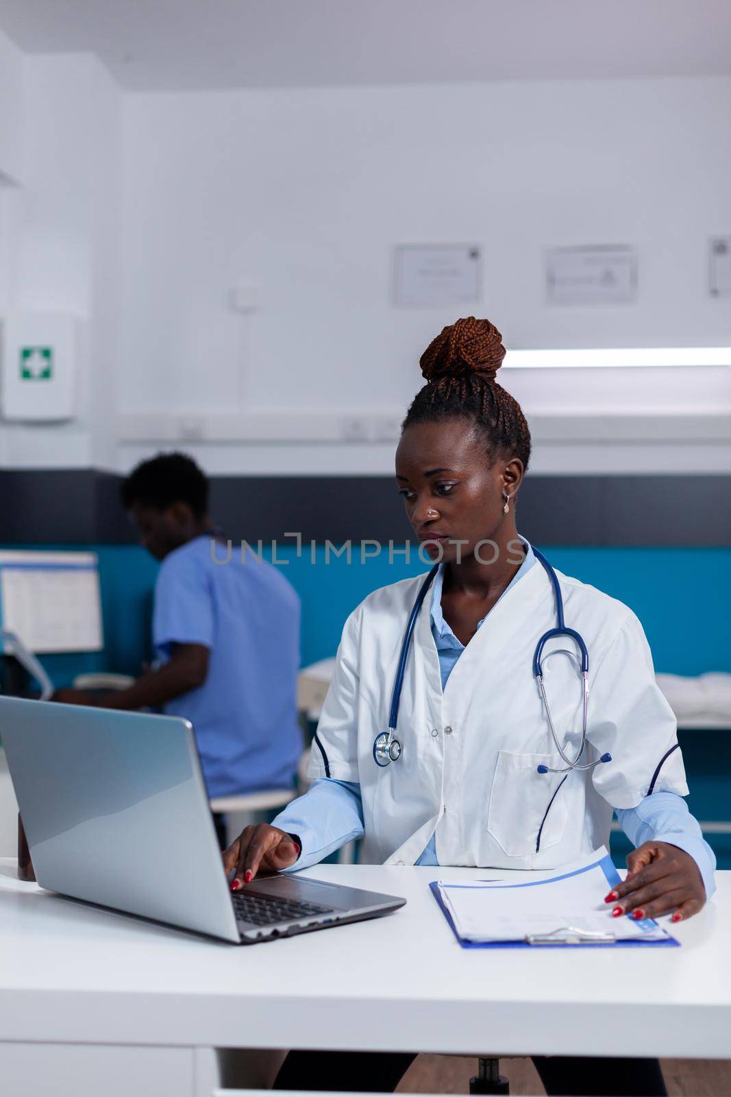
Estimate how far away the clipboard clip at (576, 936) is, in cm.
90.1
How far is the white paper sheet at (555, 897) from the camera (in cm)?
98.9
